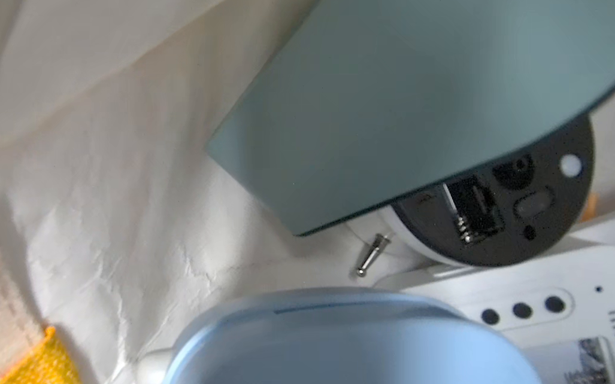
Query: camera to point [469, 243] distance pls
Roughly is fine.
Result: 166 mm
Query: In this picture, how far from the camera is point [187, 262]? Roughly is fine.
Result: 144 mm
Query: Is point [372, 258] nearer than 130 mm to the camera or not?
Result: no
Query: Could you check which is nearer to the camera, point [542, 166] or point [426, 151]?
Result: point [426, 151]
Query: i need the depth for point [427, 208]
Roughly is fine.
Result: 166 mm
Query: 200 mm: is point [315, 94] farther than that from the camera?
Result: no
